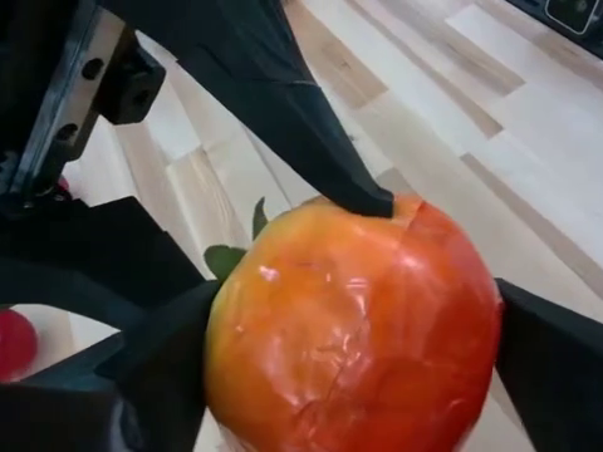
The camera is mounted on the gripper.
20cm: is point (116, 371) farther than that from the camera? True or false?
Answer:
false
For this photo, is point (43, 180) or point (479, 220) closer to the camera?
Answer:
point (43, 180)
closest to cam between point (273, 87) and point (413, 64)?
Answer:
point (273, 87)
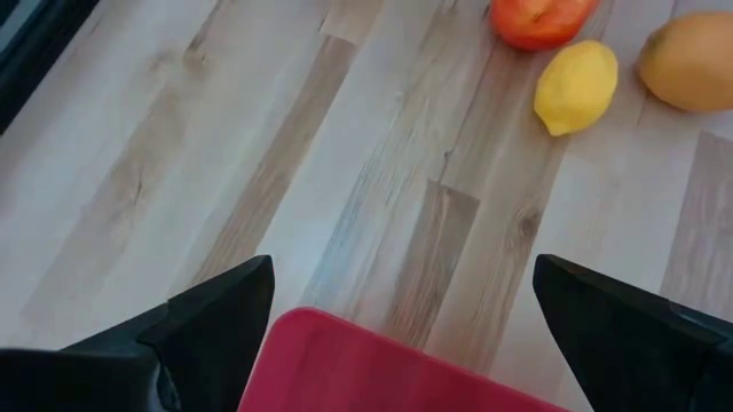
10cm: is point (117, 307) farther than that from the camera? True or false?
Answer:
true
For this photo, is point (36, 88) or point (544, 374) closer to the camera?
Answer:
point (544, 374)
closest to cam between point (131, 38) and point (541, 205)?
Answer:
point (541, 205)
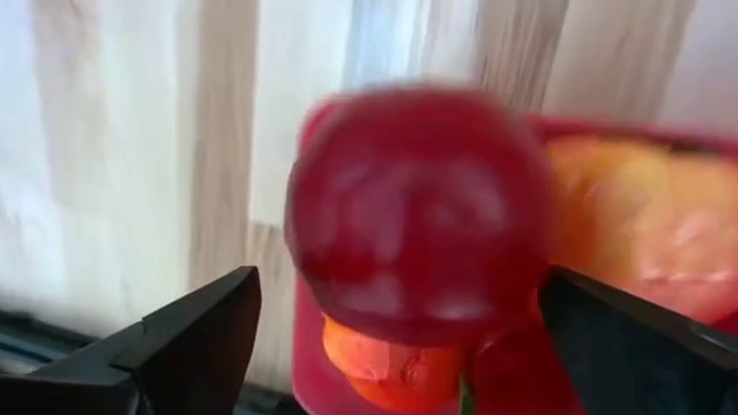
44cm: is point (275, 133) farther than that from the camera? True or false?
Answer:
false
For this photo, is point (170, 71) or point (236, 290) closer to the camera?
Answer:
point (236, 290)
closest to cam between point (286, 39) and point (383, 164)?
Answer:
point (383, 164)
